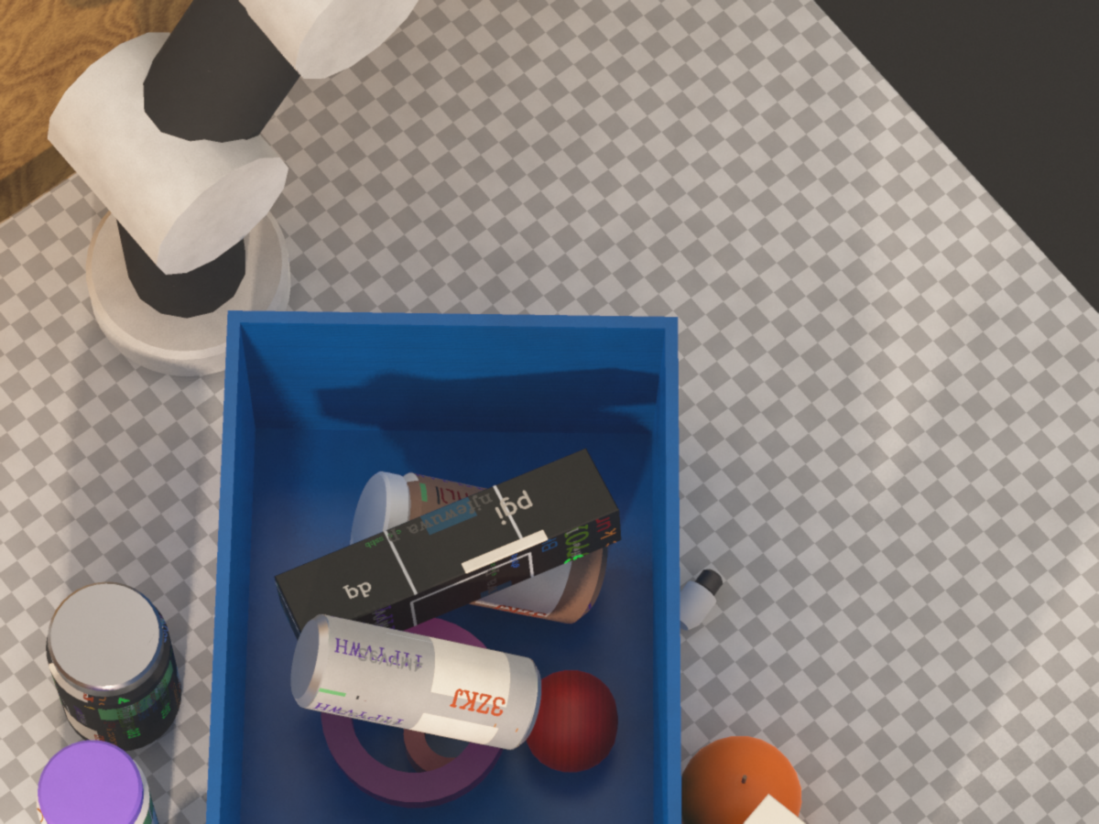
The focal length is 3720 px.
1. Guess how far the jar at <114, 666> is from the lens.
2.12 meters
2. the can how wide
0.05 meters
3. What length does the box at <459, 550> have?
0.20 meters
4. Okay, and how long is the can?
0.14 meters
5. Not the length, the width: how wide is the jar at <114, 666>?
0.07 meters
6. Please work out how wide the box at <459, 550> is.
0.06 meters
